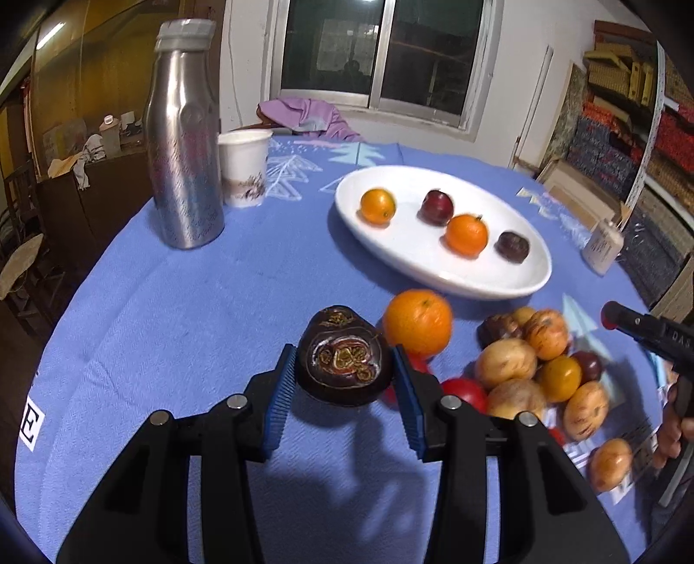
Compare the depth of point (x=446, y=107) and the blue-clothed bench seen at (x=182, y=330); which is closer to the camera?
blue-clothed bench seen at (x=182, y=330)
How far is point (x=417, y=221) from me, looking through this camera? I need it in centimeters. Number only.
29.7
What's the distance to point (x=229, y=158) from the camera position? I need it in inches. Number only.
9.5
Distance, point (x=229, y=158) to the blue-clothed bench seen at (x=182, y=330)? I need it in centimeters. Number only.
18.4
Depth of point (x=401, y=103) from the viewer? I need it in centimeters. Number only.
118.7
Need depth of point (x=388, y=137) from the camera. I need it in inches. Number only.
48.5
